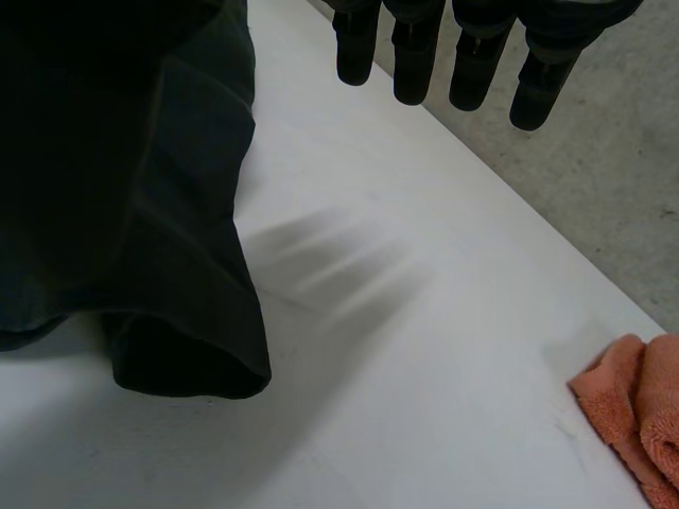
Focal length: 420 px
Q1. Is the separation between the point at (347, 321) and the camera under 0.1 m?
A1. no

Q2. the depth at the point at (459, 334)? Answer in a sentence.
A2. The point at (459, 334) lies at roughly 0.27 m from the camera.

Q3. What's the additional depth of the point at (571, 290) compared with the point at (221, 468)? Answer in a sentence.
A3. Depth-wise, the point at (571, 290) exceeds the point at (221, 468) by 0.31 m.

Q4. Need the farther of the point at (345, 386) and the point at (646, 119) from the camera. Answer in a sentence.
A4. Given the point at (345, 386) and the point at (646, 119), the farther one from the lens is the point at (646, 119).

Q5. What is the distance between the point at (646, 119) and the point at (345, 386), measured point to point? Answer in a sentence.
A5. The segment joining the point at (646, 119) and the point at (345, 386) has a length of 0.54 m.

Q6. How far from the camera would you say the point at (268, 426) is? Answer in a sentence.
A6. Looking through the camera, the point at (268, 426) is about 0.16 m away.

